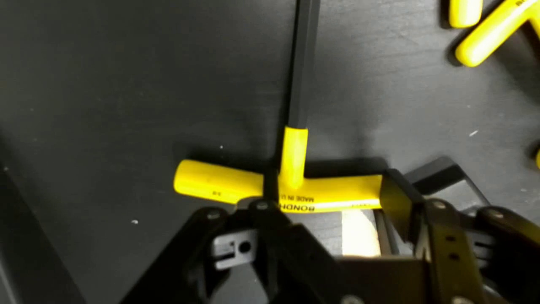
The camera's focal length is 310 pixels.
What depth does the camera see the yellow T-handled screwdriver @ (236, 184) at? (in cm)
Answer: 16.9
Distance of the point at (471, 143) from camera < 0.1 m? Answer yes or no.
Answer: No
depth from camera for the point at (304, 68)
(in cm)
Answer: 16.0
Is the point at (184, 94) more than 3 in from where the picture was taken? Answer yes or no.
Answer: Yes
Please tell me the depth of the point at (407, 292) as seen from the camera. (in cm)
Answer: 8.3
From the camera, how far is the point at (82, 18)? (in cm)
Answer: 15.6
